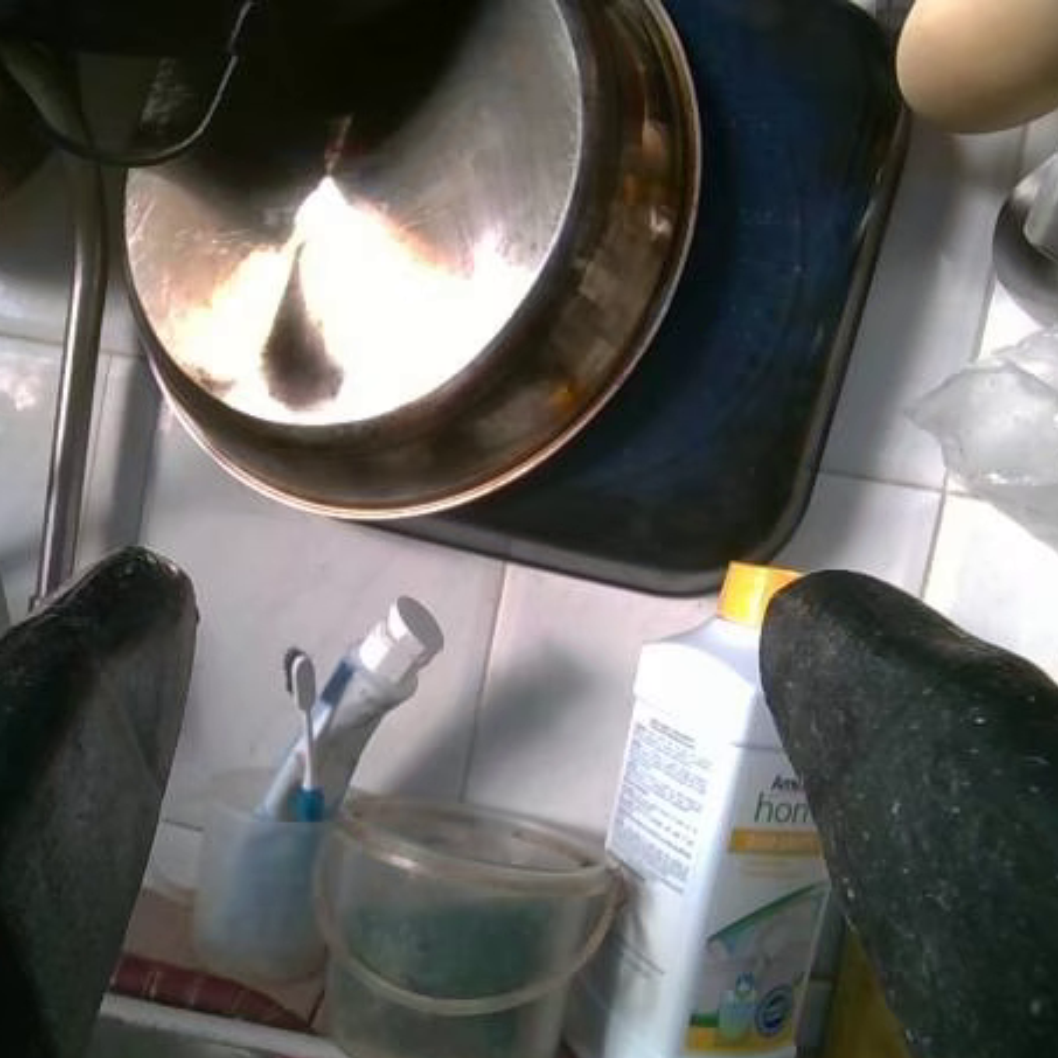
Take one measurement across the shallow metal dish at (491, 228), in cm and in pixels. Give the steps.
Real span ≈ 24.6 cm
Edges: (157, 369), (698, 142)
Apparent span = √((698 − 157)² + (369 − 142)²) = 587 px
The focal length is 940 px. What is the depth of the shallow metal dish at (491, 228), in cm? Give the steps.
Depth = focal length × real span ÷ apparent span = 940 × 24.6 ÷ 587 = 39.4 cm
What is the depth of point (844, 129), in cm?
37.7
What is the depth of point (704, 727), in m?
0.36
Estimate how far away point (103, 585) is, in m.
0.09
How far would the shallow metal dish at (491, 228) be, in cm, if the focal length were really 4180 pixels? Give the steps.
Depth = focal length × real span ÷ apparent span = 4180 × 24.6 ÷ 587 = 175.2 cm
